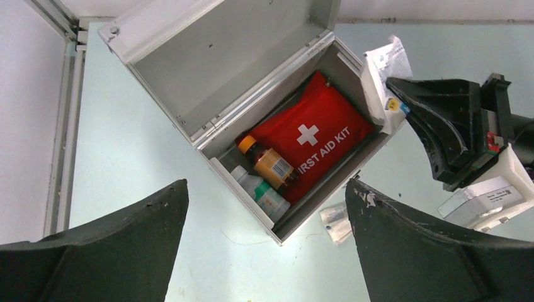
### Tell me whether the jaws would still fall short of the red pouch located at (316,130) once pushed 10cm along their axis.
Yes

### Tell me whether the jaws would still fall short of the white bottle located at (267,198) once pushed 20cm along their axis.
No

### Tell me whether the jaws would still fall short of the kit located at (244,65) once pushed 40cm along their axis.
No

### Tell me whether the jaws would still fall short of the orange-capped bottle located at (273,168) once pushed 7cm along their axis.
Yes

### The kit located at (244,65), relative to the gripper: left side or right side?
Left

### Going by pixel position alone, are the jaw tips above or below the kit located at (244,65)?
Below

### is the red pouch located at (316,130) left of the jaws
No

